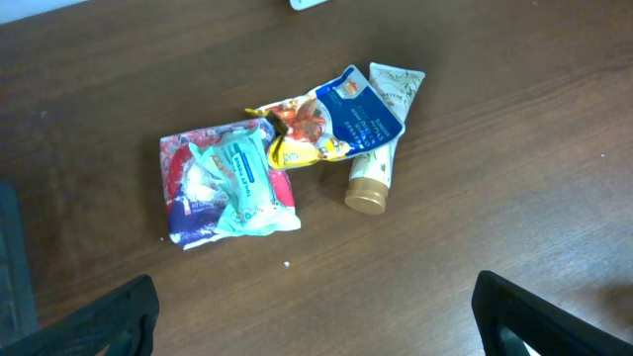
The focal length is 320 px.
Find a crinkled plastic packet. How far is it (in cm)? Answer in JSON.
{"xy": [337, 122], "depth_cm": 39.5}
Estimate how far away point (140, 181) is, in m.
0.398
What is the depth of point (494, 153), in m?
0.431
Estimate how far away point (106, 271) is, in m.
0.364
